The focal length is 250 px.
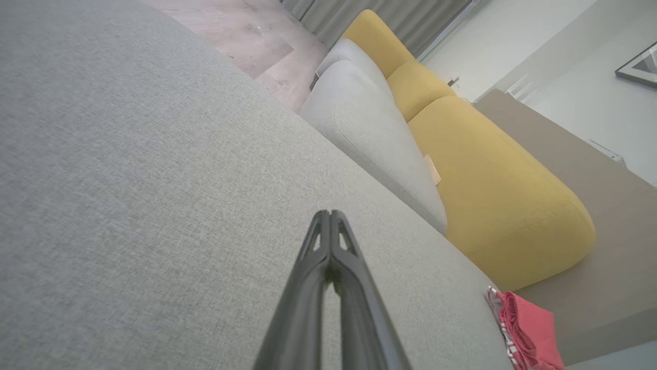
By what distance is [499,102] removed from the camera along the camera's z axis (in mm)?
1571

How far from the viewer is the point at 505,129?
4.571ft

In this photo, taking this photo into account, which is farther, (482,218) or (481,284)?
(482,218)

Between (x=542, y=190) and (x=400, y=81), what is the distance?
71.20 inches

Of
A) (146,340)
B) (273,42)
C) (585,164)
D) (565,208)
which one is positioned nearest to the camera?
(146,340)

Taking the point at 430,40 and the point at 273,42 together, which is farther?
the point at 430,40

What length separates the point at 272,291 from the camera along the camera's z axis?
18.8 cm

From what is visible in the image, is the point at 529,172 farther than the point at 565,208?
Yes

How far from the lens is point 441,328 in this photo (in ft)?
1.006

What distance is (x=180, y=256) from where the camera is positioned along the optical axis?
0.158 meters

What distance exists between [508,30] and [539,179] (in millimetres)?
1927

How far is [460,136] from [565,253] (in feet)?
2.071

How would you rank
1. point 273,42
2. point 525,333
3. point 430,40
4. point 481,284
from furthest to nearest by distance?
point 430,40 > point 273,42 > point 481,284 > point 525,333

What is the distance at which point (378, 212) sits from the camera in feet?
1.237

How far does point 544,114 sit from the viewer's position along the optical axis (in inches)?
61.85

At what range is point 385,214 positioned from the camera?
15.44 inches

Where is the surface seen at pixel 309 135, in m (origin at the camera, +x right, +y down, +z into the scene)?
(-0.030, -0.095, 0.398)

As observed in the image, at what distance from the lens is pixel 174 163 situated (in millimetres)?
193

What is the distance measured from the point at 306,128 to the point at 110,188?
30.1 centimetres

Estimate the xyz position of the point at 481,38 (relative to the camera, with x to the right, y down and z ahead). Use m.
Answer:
(1.418, -1.457, 2.244)

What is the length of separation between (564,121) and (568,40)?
575 millimetres

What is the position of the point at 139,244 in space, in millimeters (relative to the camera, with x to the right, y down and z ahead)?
(-112, 29, 147)

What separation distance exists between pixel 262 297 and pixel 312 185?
0.492ft
